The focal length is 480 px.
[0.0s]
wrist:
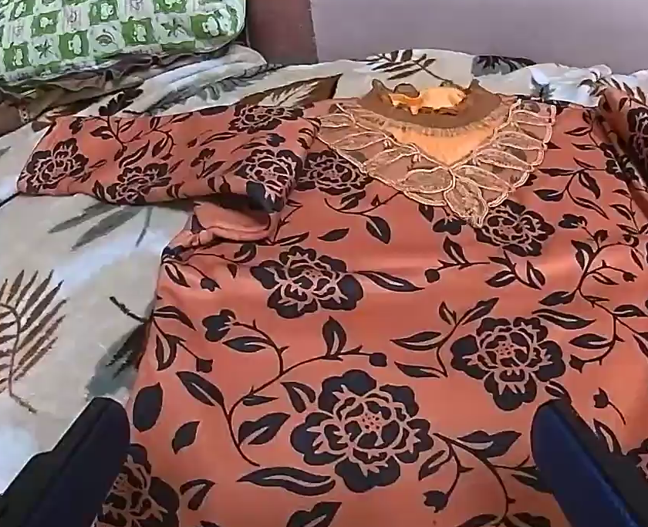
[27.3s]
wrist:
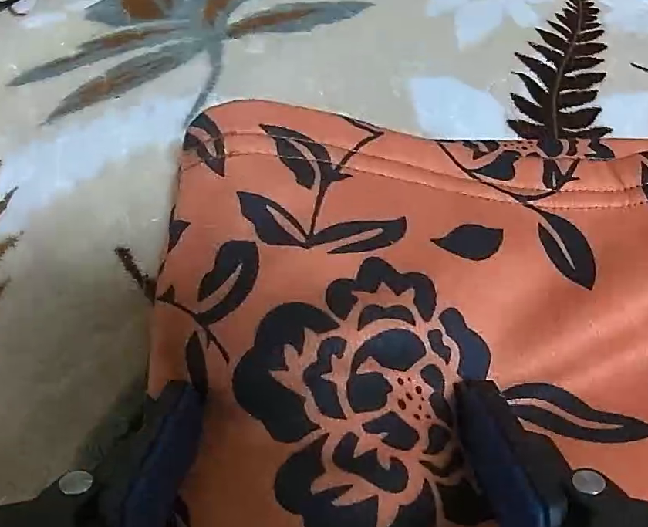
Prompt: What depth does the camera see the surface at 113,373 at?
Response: 125 mm.

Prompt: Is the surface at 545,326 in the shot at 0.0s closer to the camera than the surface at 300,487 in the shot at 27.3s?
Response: No.

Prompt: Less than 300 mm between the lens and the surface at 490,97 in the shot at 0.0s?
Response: No.

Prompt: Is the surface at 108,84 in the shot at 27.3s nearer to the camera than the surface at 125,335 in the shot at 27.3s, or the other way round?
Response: The surface at 125,335 in the shot at 27.3s.

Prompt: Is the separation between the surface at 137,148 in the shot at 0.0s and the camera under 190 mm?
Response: No.

